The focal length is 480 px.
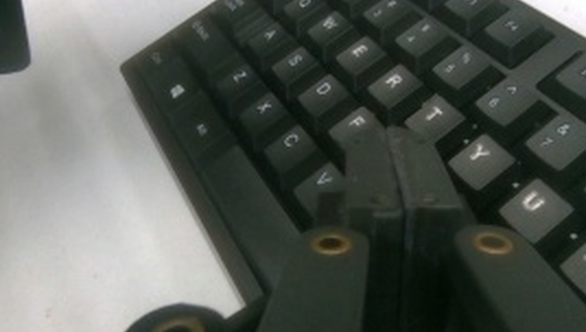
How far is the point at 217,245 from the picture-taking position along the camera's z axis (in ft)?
0.48

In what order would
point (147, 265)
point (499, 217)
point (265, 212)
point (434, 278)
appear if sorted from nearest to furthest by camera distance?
point (434, 278)
point (499, 217)
point (265, 212)
point (147, 265)

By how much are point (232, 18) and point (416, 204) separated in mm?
140

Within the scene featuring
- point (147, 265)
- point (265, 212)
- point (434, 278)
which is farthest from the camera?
point (147, 265)

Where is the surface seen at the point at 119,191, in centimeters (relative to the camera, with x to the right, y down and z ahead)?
(-6.5, 0.9, 18.7)

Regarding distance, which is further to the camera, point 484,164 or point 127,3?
point 127,3

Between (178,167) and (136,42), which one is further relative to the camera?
(136,42)

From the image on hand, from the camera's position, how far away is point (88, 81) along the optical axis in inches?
8.92

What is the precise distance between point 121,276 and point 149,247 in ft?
0.04

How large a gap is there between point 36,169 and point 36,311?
0.206 ft

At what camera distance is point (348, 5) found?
172 millimetres

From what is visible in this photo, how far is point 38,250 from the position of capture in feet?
0.61

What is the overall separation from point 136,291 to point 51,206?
58 millimetres

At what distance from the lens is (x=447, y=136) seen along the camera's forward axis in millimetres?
132

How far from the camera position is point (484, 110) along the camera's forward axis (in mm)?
131

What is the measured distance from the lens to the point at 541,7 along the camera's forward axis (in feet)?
0.54

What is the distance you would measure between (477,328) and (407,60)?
109 millimetres

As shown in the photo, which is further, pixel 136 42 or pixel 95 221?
pixel 136 42

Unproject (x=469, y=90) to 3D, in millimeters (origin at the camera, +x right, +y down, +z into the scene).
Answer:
(53, -23, 138)

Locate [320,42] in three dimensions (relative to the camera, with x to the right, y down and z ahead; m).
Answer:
(0.010, -0.044, 0.167)

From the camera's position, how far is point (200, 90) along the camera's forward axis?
0.583ft

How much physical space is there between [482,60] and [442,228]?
3.35 inches

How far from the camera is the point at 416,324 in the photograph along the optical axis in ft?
0.26
